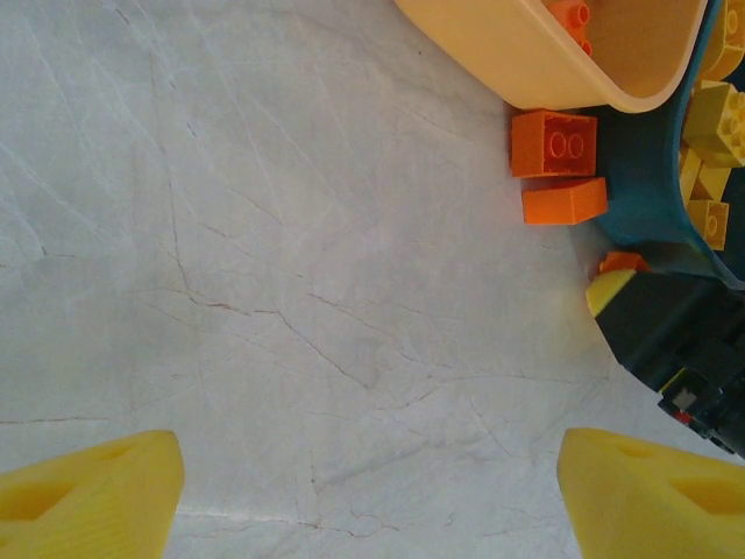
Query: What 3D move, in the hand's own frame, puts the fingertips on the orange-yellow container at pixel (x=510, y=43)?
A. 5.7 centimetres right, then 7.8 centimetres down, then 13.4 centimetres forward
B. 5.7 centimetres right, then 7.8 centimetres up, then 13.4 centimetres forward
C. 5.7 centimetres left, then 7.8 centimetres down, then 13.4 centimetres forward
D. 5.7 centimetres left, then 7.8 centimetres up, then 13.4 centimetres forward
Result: B. 5.7 centimetres right, then 7.8 centimetres up, then 13.4 centimetres forward
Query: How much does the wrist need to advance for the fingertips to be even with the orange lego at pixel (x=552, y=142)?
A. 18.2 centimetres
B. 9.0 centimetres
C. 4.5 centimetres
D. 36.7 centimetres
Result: A. 18.2 centimetres
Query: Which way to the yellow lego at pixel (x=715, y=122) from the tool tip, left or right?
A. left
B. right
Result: B. right
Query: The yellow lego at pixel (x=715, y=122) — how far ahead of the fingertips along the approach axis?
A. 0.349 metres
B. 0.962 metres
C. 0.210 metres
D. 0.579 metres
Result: C. 0.210 metres
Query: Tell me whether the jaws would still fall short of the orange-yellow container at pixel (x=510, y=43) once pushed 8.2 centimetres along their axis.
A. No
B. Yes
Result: B. Yes
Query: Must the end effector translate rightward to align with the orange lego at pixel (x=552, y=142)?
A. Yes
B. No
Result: A. Yes
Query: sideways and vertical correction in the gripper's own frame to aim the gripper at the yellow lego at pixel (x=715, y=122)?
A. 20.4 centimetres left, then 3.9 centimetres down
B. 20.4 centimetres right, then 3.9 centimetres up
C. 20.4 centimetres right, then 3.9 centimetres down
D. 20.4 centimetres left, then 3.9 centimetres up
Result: B. 20.4 centimetres right, then 3.9 centimetres up
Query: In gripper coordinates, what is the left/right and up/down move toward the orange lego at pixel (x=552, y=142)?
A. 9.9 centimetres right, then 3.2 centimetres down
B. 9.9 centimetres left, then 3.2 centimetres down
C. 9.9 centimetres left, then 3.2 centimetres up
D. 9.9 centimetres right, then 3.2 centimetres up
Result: D. 9.9 centimetres right, then 3.2 centimetres up
